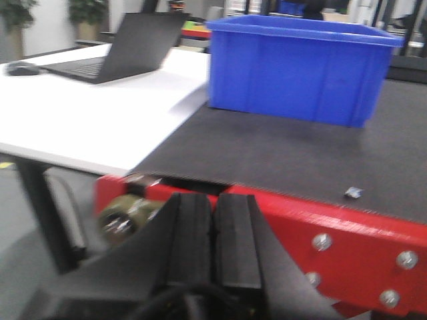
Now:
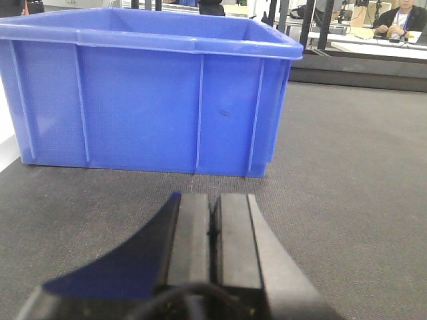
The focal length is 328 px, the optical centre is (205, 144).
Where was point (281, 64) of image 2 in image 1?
[385, 50]
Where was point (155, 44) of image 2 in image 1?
[307, 36]
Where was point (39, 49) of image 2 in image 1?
[238, 38]
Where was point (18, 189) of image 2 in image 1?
[215, 116]
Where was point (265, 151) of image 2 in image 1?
[366, 109]
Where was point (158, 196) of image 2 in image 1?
[294, 128]
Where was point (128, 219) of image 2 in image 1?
[280, 134]
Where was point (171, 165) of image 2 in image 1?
[300, 114]
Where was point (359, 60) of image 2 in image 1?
out of view
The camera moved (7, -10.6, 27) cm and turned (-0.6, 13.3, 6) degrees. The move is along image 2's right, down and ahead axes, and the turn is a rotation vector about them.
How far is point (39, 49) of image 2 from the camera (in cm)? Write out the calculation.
In image 1: (238, 38)
Lens distortion: small
Without the rotation = (238, 38) rotated by (0.6, -13.3, -6) degrees = (150, 34)
Disparity in x = 150 − 39 = 111 px
Pixels from centre = 150 − 205 = -55 px
Depth = (focal length × move right − pixels from centre × move ahead) / disparity = (328 × 7 − (-55) × 27) / 111 = (2296 − (-1485)) / 111 = 3781 / 111 = 34.1 cm
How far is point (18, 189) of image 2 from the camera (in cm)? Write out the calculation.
In image 1: (215, 116)
Lens distortion: small
Without the rotation = (215, 116) rotated by (0.6, -13.3, -6) degrees = (135, 115)
Disparity in x = 135 − 18 = 117 px
Pixels from centre = 135 − 205 = -70 px
Depth = (focal length × move right − pixels from centre × move ahead) / disparity = (328 × 7 − (-70) × 27) / 117 = (2296 − (-1890)) / 117 = 4186 / 117 = 35.8 cm
